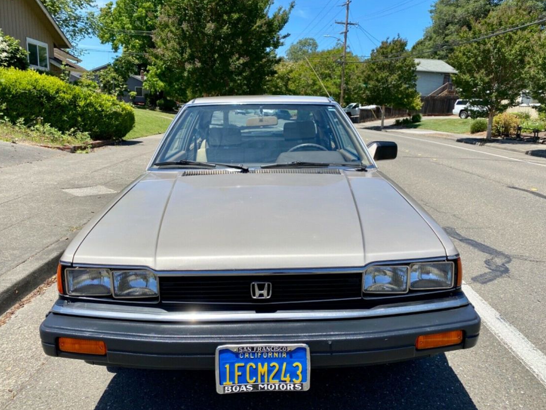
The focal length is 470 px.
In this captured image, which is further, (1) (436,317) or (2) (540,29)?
(2) (540,29)

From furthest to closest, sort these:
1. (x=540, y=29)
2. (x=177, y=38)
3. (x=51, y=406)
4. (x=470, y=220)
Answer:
(x=540, y=29) → (x=177, y=38) → (x=470, y=220) → (x=51, y=406)

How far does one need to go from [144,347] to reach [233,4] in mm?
22652

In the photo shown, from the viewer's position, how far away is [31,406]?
2.56 metres

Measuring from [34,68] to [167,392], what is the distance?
76.0 ft

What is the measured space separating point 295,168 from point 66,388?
1997 mm

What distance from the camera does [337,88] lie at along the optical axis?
61.4 meters

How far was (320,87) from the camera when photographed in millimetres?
61560

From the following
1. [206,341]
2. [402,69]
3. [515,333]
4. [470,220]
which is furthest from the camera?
[402,69]

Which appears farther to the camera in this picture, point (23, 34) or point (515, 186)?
point (23, 34)

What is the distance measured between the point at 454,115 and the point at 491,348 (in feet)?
190

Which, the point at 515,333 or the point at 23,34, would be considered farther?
the point at 23,34

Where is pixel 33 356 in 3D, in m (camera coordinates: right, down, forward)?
(-1.57, 0.99, 3.10)

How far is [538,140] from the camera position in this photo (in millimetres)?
24154

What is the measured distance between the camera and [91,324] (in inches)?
84.5

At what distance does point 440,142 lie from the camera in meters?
25.3

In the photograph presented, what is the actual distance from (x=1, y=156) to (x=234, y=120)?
7.94 meters

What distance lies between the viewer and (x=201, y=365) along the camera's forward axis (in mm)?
2087

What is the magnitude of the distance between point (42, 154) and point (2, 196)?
446cm

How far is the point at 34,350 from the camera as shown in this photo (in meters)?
3.17

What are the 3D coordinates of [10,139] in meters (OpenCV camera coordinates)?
(-6.44, -1.61, 11.64)

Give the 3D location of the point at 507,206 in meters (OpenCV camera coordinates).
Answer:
(3.92, 0.02, 7.85)

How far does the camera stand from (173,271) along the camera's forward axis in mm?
2132
